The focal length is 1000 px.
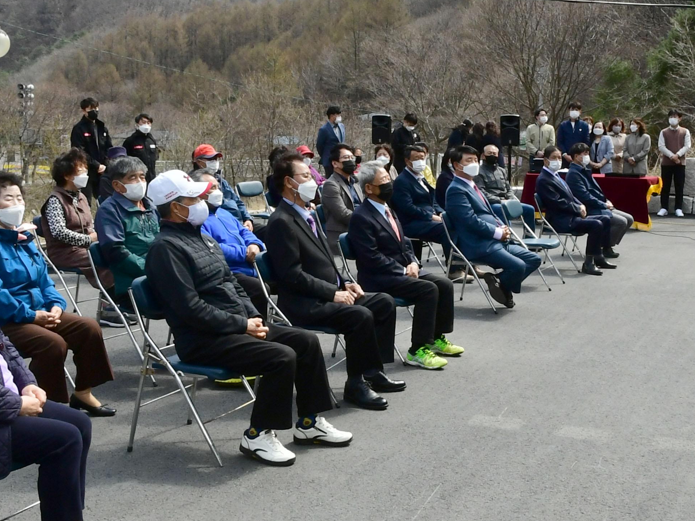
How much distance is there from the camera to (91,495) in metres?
4.76

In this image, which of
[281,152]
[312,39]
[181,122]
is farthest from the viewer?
[312,39]

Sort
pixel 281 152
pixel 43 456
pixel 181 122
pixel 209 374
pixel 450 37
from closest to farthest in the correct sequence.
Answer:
pixel 43 456 < pixel 209 374 < pixel 281 152 < pixel 181 122 < pixel 450 37

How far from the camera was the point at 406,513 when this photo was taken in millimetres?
4419

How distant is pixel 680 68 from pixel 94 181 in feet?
82.5

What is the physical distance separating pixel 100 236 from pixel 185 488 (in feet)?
8.60

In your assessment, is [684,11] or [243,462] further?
[684,11]

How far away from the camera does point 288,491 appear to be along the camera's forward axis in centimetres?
476

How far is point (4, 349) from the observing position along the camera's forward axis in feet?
13.9

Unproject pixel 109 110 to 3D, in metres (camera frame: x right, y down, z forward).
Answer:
(-15.82, -10.05, 67.66)

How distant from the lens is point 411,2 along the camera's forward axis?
73638 millimetres

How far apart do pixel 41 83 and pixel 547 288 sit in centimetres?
7326

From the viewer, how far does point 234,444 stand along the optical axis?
5.49 meters

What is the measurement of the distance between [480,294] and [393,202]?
131 cm

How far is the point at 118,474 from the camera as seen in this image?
16.6 ft

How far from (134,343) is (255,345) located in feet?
5.32

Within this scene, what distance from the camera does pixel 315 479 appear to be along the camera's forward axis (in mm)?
4908

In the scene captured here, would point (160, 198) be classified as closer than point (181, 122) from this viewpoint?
Yes

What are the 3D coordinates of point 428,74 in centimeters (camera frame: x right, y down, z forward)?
(360, -823, 4387)

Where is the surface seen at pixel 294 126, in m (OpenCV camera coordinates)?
(-1.52, -3.88, 28.93)

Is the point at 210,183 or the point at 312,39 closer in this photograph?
the point at 210,183

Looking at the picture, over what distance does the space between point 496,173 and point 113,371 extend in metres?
6.04

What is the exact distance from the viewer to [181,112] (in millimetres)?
53845
